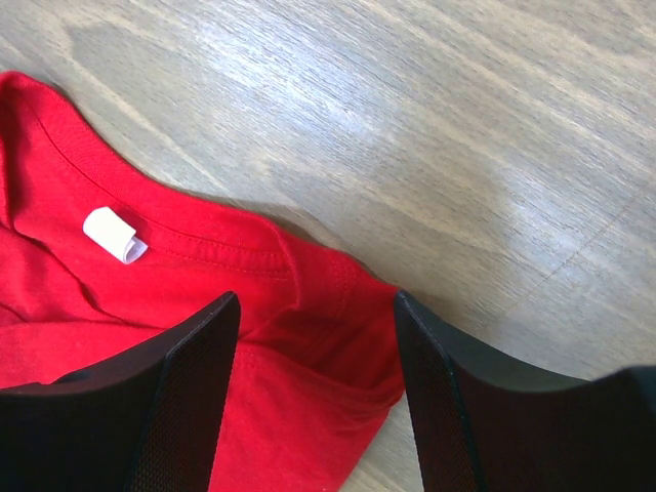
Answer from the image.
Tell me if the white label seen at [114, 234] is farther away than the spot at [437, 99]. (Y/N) Y
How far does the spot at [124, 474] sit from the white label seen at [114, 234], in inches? ~5.0 in
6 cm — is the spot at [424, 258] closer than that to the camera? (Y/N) N
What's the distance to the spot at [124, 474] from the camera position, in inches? ~2.8 in
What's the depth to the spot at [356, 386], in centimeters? ~16.1 cm
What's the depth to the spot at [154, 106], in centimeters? ~16.6 cm
